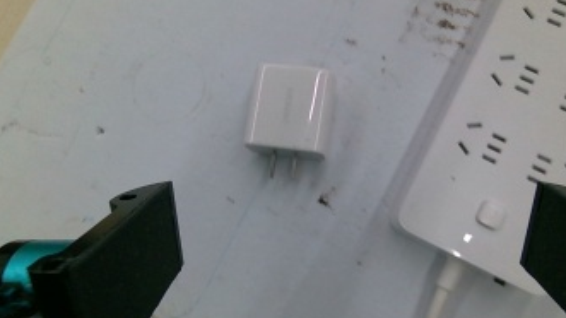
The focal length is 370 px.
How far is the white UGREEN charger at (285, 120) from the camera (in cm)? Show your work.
Real size: about 4.6 cm
Endpoints: (249, 116), (330, 127)
Apparent size = sqrt((330 - 249)^2 + (127 - 116)^2) = 82 px
Depth = focal length * real size / apparent size = 370 * 4.6 / 82 = 20.8 cm
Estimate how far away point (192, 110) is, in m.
0.239
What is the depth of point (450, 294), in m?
0.213
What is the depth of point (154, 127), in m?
0.240
